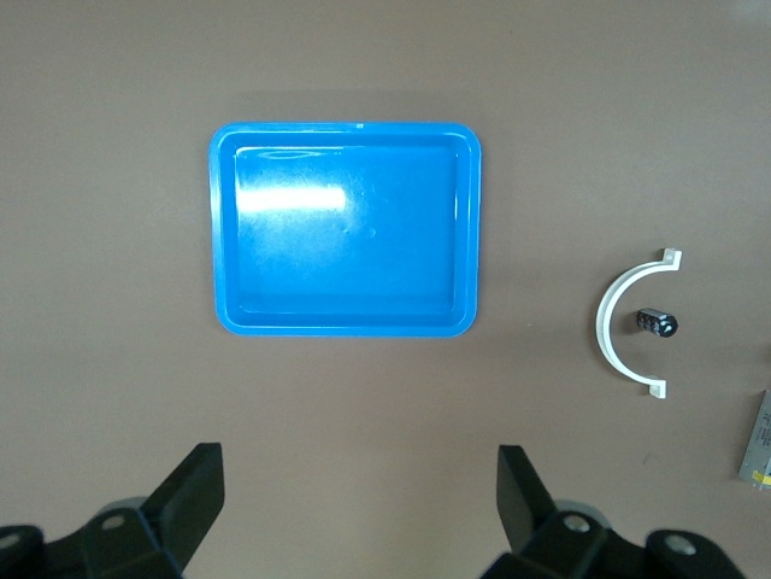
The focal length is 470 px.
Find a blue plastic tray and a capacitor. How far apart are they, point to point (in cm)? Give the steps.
Blue plastic tray: at (346, 222), depth: about 60.6 cm
Capacitor: at (657, 322), depth: about 58.1 cm
Gap across the image: about 41.2 cm
Depth gap = 60.6 - 58.1 = 2.5 cm
Total distance = sqrt(gap across the image^2 + depth gap^2) = sqrt(41.2^2 + 2.5^2) = 41.3 cm
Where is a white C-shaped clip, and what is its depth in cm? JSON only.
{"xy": [670, 262], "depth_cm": 59.5}
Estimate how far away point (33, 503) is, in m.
0.66
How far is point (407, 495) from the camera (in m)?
0.66
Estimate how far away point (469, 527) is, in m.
0.67
